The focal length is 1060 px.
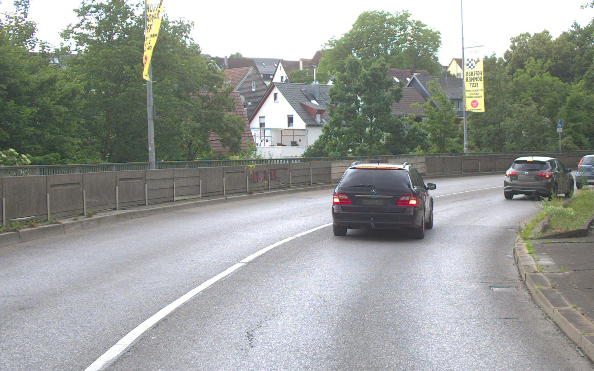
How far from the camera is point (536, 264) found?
15.0 meters

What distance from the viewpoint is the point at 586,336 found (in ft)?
29.2

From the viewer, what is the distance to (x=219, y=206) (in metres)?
29.5

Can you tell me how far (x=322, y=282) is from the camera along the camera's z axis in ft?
44.7

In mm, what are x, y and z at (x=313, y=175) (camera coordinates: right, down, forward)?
(683, -223, 40078)

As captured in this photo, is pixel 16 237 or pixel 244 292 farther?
pixel 16 237

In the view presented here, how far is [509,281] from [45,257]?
679 centimetres

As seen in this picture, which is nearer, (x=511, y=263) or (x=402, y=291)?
(x=402, y=291)

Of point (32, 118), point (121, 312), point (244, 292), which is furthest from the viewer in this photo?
point (32, 118)

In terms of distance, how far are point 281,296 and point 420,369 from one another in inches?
171

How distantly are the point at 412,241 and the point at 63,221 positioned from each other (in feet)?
21.6

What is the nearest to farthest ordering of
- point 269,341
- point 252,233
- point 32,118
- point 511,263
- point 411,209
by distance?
point 269,341 → point 511,263 → point 411,209 → point 252,233 → point 32,118

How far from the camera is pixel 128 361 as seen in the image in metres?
8.15

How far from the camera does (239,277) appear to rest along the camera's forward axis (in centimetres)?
1382

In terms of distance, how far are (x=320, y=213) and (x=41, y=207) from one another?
9.85 metres

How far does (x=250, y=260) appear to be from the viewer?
1595 cm

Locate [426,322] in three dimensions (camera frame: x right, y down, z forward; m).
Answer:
(1.28, 1.36, 10.28)

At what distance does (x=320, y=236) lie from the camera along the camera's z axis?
20.8m

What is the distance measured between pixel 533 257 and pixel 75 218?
31.9 feet

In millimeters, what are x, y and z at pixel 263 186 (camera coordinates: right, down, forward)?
(-1059, 175, 35503)

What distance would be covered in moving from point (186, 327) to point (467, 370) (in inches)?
111

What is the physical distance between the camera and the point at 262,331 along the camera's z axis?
31.3ft

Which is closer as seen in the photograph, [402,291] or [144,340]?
[144,340]
